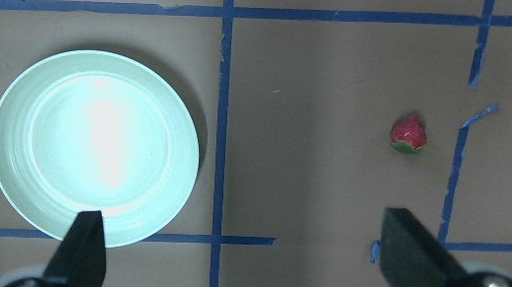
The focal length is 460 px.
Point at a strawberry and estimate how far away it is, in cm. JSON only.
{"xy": [408, 137], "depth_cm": 43.0}
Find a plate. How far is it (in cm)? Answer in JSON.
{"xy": [92, 132], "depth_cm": 45.1}
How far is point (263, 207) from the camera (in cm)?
48.1
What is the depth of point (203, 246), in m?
0.494
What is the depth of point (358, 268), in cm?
50.2
